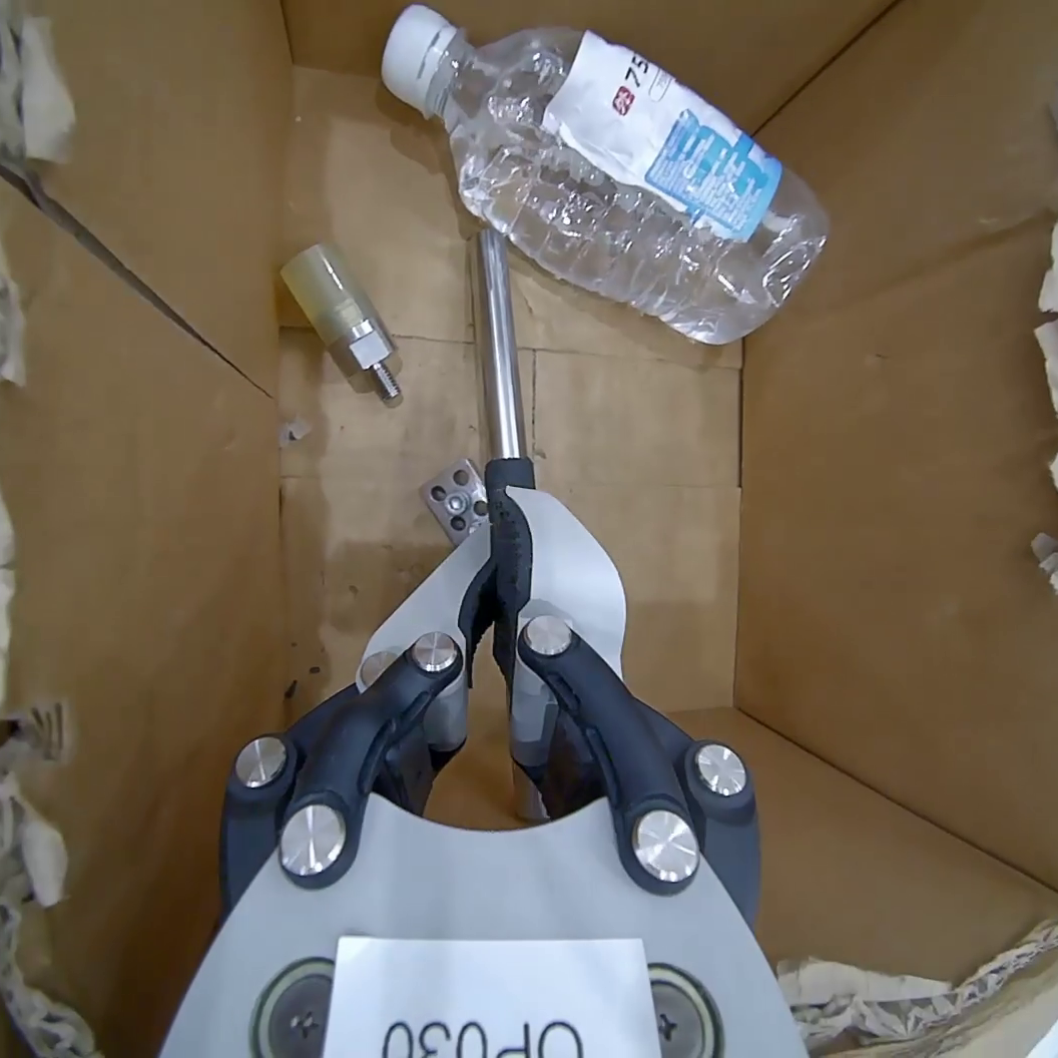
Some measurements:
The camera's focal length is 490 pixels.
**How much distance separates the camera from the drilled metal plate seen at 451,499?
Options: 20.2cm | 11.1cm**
20.2cm

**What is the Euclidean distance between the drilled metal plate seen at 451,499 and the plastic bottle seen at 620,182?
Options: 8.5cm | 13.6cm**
13.6cm

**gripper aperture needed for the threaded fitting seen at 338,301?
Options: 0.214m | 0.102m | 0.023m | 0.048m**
0.023m

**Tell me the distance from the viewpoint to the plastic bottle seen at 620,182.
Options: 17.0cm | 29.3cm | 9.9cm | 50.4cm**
17.0cm

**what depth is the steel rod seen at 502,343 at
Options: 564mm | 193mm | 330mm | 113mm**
193mm

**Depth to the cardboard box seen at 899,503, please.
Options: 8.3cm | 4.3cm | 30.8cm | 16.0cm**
16.0cm

